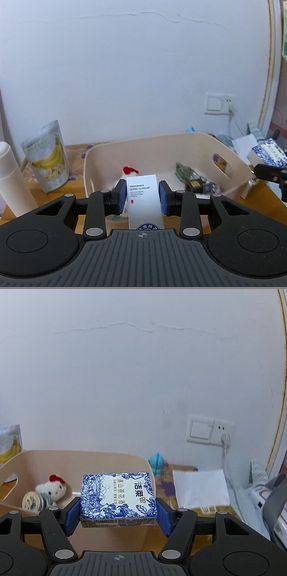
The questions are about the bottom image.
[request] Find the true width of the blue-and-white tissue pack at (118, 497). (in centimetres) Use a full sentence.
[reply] In reality, the blue-and-white tissue pack at (118, 497) is 5.5 centimeters wide.
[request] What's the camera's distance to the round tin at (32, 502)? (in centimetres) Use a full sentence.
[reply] The distance between the lens and the round tin at (32, 502) is 32.5 centimeters.
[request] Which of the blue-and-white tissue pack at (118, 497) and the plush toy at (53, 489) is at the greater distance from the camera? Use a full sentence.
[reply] Checking the blue-and-white tissue pack at (118, 497) against the plush toy at (53, 489), the farther from the camera turns out to be the plush toy.
